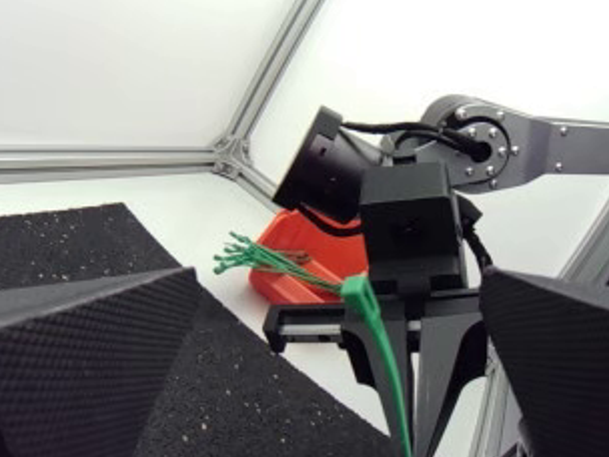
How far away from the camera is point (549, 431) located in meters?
0.072

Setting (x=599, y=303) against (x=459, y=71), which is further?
(x=459, y=71)

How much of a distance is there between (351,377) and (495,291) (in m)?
0.514

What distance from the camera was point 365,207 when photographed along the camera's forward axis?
0.207m

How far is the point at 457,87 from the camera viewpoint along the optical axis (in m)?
0.761

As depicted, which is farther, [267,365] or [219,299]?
[219,299]

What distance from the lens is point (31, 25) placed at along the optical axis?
0.459 metres

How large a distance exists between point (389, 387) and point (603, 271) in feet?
2.190

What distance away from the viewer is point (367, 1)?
80.8cm

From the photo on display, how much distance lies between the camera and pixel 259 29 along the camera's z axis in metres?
0.819

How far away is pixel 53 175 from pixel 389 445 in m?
0.576

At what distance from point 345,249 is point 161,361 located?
2.245 ft

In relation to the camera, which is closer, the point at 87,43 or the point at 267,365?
the point at 267,365

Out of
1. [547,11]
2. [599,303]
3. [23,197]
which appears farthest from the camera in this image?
[547,11]

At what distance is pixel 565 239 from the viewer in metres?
0.717

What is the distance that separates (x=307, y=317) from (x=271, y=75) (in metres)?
0.747

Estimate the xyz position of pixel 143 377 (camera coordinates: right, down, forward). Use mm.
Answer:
(-32, 30, 83)

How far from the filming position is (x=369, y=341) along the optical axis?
204 mm

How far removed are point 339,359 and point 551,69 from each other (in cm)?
60.1

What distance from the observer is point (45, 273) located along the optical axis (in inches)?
17.05

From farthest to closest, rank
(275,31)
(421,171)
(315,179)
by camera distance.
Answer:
(275,31) > (315,179) > (421,171)

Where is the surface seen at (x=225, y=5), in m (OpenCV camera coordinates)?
(-0.143, -0.381, 0.710)

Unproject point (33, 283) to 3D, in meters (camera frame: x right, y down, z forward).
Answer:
(-0.281, 0.067, 0.411)
